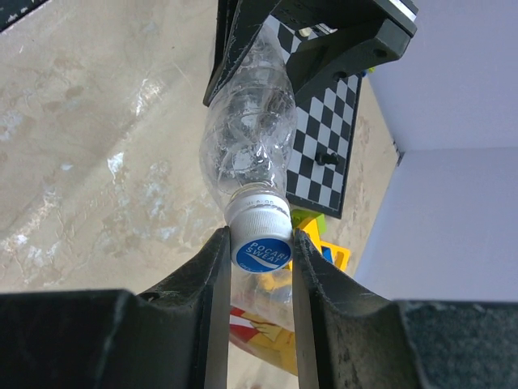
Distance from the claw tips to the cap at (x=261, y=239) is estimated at 0.012 m.
